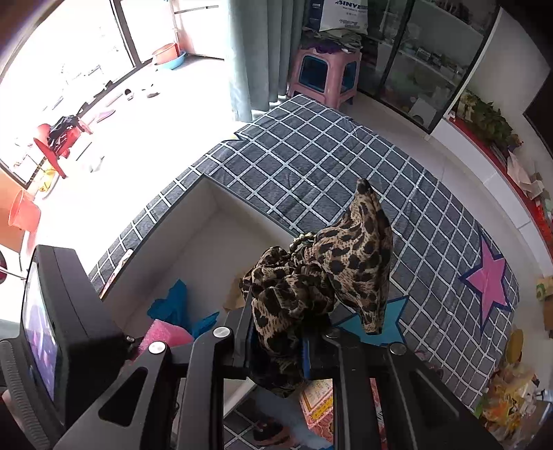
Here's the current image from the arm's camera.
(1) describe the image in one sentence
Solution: A black gripper is at a brown and black animal-print cloth above an open box, on a dark checked mat with coloured stars.
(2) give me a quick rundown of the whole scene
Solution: The camera looks down on a dark checked mat with star shapes, where an open box holds some blue and pink items and a black gripper is at a patterned brown cloth. A small plastic stool and a grey curtain are at the back, next to a glass-fronted cabinet. Bright floor with a few scattered items is on the left, and assorted clutter lines the right side.
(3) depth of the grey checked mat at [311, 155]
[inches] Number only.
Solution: 15
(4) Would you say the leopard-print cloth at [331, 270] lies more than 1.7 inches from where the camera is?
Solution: yes
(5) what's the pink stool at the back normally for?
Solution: Sitting on.
